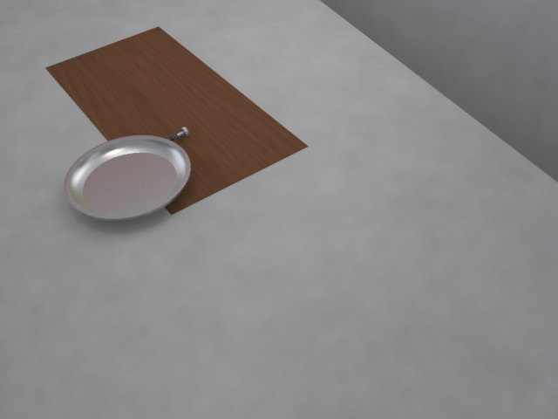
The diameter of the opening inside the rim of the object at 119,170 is 155 mm.
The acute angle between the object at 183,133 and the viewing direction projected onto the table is 53°.
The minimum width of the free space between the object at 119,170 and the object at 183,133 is 10 mm.
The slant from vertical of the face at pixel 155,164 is 90°.
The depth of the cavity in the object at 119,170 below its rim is 14 mm.
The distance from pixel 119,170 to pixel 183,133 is 106 mm.
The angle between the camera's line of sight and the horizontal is 44°.
